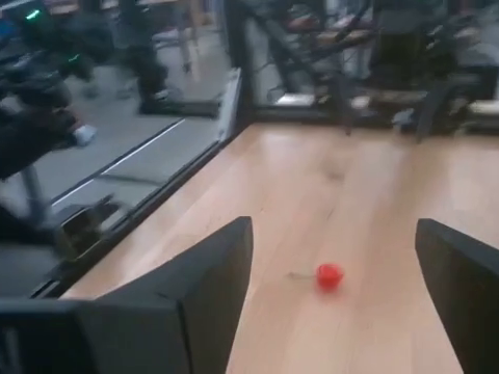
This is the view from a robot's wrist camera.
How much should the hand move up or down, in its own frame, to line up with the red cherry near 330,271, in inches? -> down by 5 in
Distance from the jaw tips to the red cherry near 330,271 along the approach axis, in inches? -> 7 in
